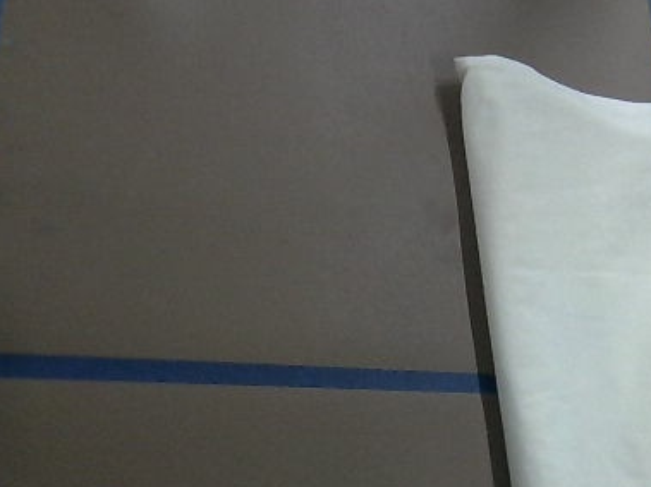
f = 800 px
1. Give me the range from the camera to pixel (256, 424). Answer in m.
about 0.339 m
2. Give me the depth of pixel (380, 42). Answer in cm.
about 44.5 cm
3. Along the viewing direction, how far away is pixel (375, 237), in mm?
about 394 mm
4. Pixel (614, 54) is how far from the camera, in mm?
about 505 mm
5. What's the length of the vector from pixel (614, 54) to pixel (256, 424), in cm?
about 33.5 cm
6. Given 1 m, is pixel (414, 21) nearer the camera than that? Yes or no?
yes
